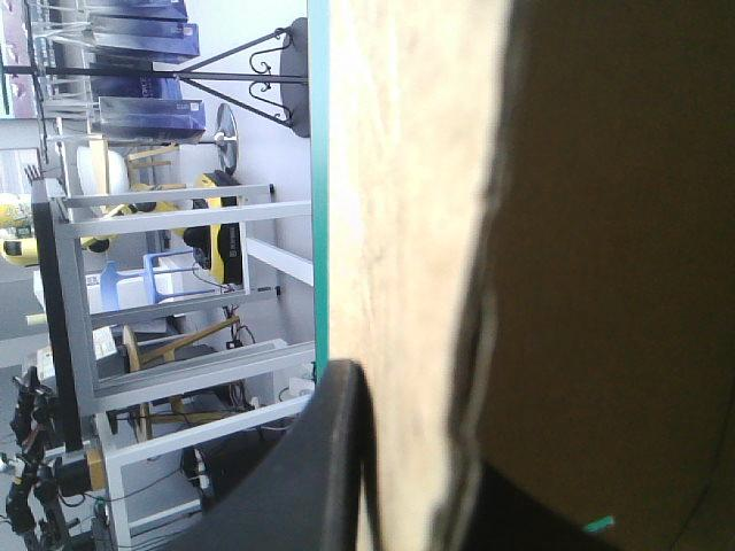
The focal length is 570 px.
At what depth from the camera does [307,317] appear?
3.09 meters

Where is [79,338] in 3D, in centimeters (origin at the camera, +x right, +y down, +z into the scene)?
(-98.0, 31.5, 198.5)

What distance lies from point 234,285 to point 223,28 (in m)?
1.64

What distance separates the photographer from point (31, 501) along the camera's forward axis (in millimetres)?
2044

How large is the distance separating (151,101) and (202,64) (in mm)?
345

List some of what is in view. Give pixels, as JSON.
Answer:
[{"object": "brown board", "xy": [401, 173]}]

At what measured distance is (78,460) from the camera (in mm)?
2049

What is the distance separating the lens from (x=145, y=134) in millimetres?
2524

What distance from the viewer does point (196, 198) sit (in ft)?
11.05

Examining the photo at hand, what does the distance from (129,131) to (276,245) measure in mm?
1172

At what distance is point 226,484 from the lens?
240.7 cm

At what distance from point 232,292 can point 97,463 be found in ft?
5.72

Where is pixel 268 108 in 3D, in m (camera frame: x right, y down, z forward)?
(-0.529, -0.779, 3.185)

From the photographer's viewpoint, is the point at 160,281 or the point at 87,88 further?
the point at 160,281

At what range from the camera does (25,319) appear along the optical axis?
5.18 meters

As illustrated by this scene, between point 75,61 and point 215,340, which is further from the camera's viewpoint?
point 215,340

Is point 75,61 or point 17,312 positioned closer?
point 75,61

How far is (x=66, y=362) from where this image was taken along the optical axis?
1.94 metres
